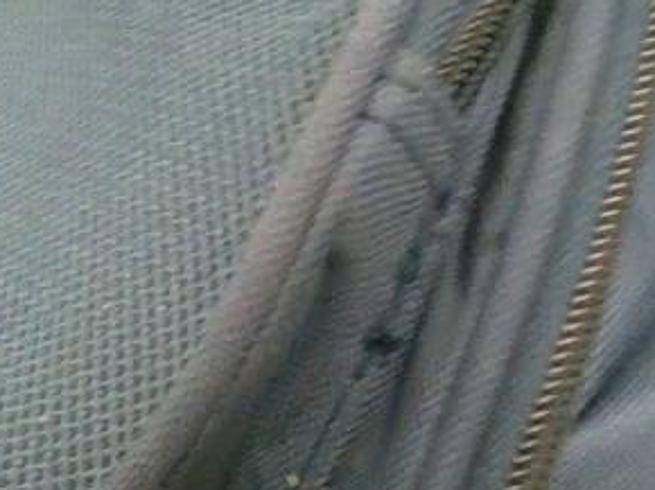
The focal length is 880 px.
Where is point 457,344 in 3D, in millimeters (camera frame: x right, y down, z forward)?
(13, 10, 89)

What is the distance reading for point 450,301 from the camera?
3.58 inches

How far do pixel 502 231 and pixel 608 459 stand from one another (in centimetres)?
4.7

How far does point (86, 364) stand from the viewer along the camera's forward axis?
93 mm

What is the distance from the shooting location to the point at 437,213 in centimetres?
9.1

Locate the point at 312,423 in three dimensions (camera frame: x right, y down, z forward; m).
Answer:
(-0.002, 0.018, 0.089)

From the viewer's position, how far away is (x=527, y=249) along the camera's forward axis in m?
0.089

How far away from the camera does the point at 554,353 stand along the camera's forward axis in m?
0.086

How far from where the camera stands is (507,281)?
3.48 inches

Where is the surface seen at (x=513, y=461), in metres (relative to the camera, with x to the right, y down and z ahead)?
(0.018, 0.021, 0.084)

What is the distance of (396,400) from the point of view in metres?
0.089

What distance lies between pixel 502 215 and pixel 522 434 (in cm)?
2.2

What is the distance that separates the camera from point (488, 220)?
93mm

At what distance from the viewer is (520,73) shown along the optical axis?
3.80 inches

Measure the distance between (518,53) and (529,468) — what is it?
4.3 centimetres
